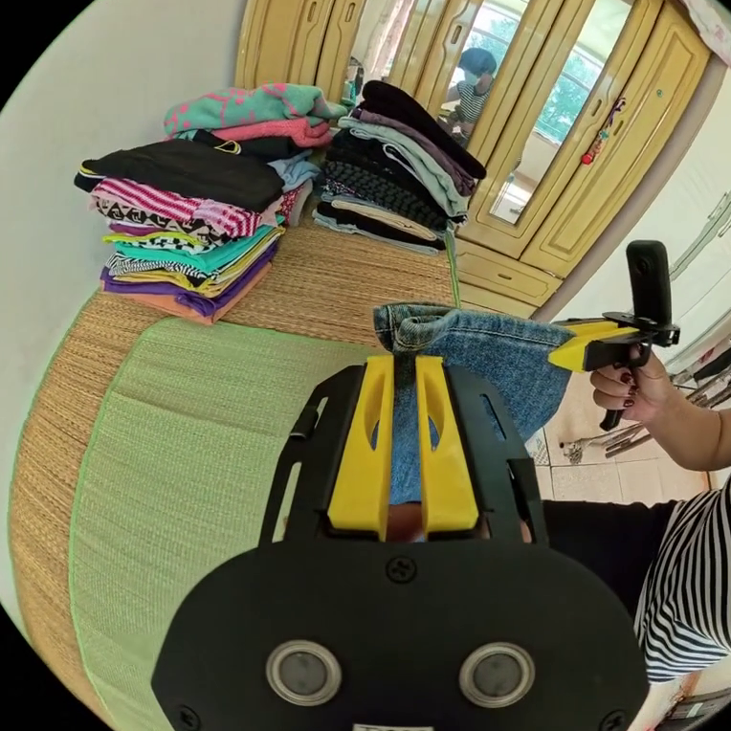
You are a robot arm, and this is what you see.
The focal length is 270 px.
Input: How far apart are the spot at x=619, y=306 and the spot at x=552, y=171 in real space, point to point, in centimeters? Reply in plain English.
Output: As the crow flies, the spot at x=619, y=306 to the spot at x=552, y=171 is 131.1 cm.
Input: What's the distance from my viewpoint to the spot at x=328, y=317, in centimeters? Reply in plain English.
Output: The spot at x=328, y=317 is at a depth of 74.7 cm.
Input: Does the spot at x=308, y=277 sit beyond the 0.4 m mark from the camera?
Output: yes
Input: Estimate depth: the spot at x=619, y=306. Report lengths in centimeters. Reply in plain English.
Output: The depth of the spot at x=619, y=306 is 153.7 cm.
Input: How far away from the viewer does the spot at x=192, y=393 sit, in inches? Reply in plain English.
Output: The spot at x=192, y=393 is at a depth of 22.3 in.
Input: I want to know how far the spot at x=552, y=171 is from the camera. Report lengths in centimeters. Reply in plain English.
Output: From where the picture was taken, the spot at x=552, y=171 is about 103.8 cm away.
